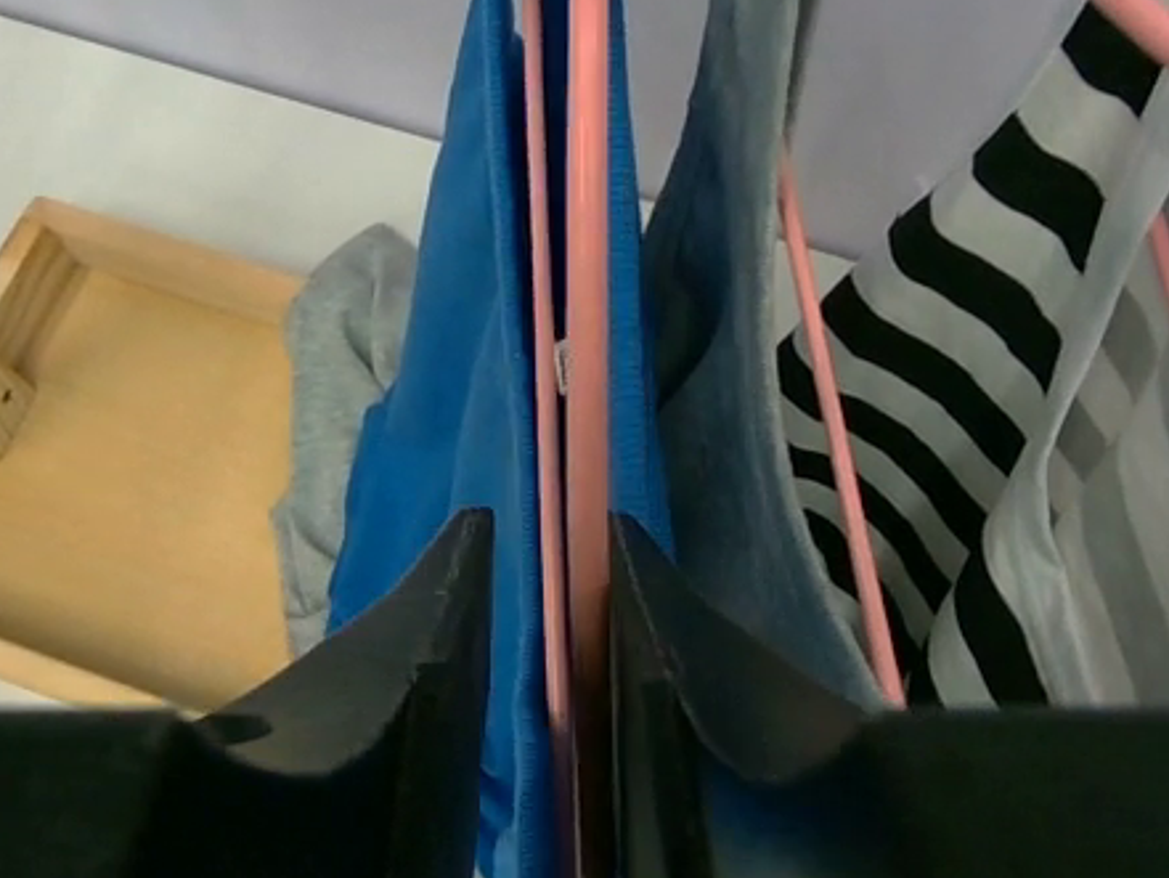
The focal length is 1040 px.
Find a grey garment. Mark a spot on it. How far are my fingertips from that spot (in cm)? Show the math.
Where the fingertips would meet: at (541, 529), depth: about 14.9 cm
Grey garment: at (345, 327), depth: about 53.9 cm
Ahead = object depth - fingertip depth = 53.9 - 14.9 = 39.0 cm
Right of the fingertips: about -10.6 cm
Down from the fingertips: about -5.3 cm
Total distance = sqrt(ahead^2 + right^2 + down^2) = sqrt(39.0^2 + (-10.6)^2 + (-5.3)^2) = 40.8 cm
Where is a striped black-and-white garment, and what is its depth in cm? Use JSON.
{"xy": [1035, 468], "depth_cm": 26.8}
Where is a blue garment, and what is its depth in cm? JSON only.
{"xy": [475, 250], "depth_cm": 33.2}
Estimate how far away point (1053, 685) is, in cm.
27.3
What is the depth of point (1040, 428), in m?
0.265
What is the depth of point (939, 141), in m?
0.523
